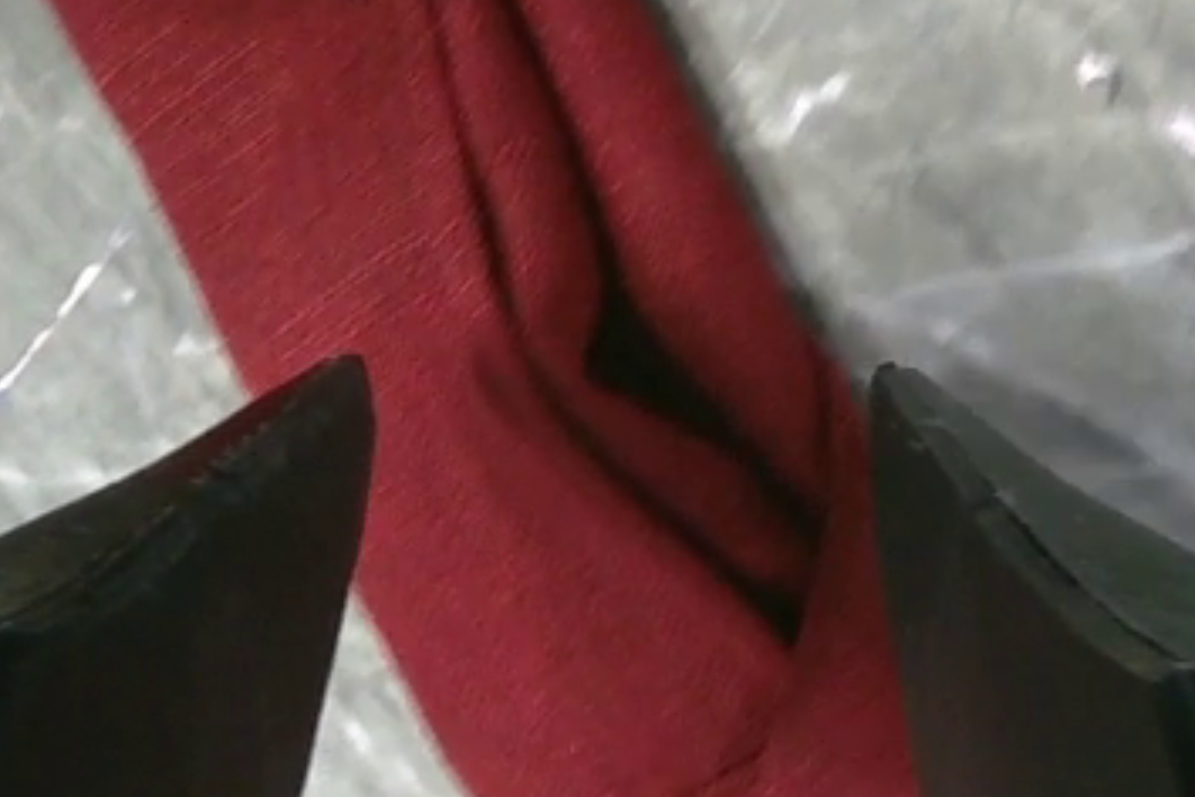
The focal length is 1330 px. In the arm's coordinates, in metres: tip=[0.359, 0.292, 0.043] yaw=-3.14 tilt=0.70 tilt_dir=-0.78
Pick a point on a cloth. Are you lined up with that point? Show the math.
Cloth: pixel (572, 410)
Going straight down, the gripper lands at: (683, 341)
Gap right in the picture ≈ -0.011 m
Gap up in the picture ≈ -0.009 m
Picture right, in the arm's axes = (cos(yaw), sin(yaw)) = (cos(-3.14), sin(-3.14)) = (-1.000, -0.002)
Picture up, in the arm's axes = (-sin(yaw), cos(yaw)) = (0.002, -1.000)
Move = gap right × picture right + gap up × picture up = -0.011 × (-1.000, -0.002) + (-0.009) × (0.002, -1.000) = (0.011, 0.009) m
Target = tip + move = (0.359, 0.292) + (0.011, 0.009) = (0.370, 0.301) m
Distance to move = √(0.011² + 0.009²) = 0.014 m
Lined up (within 0.02 m)? 0.014 < 0.02, so yes
